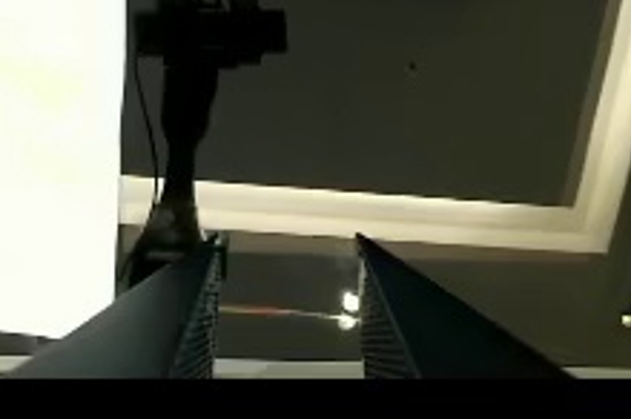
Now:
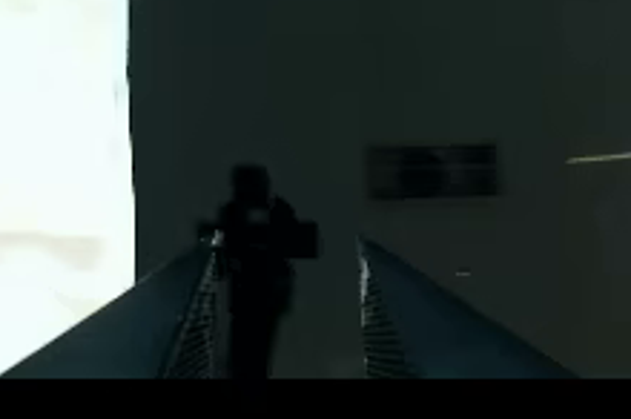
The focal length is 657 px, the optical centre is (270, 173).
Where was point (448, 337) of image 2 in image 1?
on the gripper
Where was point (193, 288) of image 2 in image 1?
on the gripper
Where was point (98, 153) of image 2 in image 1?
out of view
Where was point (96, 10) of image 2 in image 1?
out of view
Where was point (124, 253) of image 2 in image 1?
[111, 102]
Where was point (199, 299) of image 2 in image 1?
on the gripper
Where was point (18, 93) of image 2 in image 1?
out of view
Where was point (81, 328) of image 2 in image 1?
on the gripper
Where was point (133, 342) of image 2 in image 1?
on the gripper
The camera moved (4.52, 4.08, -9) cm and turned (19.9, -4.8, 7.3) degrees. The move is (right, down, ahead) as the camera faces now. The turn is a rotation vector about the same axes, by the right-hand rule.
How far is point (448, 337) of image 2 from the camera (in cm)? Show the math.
In image 1: it moves with the camera, so can't triangulate
Estimated depth ≈ 11.2 cm
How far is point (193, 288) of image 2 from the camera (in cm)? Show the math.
In image 1: it moves with the camera, so can't triangulate
Estimated depth ≈ 13.7 cm
